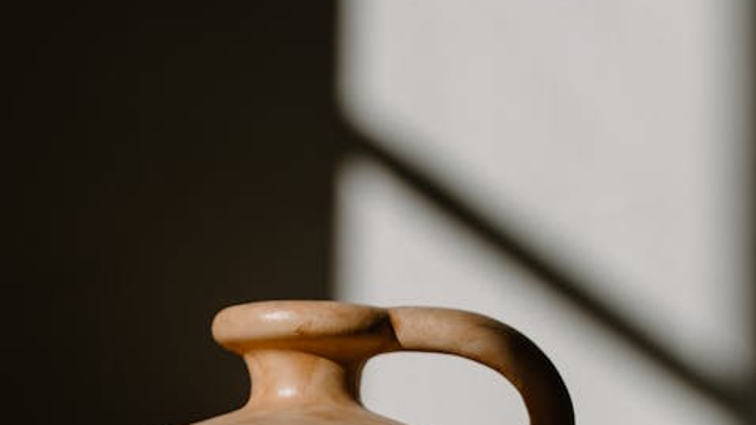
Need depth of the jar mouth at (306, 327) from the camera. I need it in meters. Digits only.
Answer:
1.049
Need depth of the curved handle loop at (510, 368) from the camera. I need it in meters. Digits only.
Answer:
1.053
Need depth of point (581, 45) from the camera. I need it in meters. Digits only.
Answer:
1.199
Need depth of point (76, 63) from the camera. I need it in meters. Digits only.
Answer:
1.223
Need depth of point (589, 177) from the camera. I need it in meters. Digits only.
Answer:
1.196
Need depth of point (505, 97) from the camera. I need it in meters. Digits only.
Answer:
1.203
